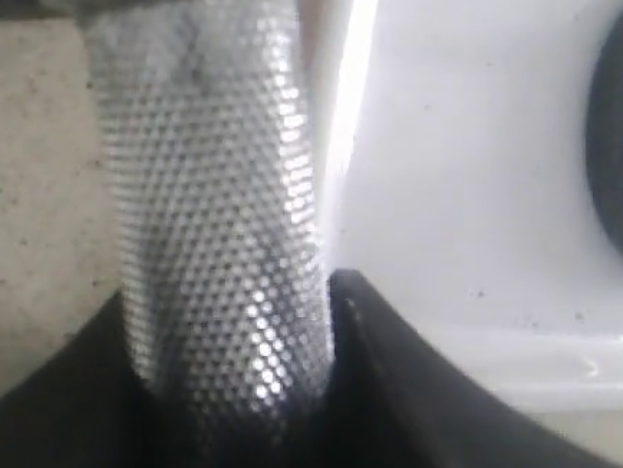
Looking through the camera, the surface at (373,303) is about 0.10 meters away.
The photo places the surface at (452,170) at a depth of 0.17 meters.
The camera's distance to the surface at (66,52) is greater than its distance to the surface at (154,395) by 0.03 meters.
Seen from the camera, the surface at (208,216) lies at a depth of 0.08 meters.
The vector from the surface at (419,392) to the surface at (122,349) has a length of 0.04 meters.
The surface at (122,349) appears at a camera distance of 0.09 meters.
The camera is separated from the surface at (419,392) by 0.08 meters.
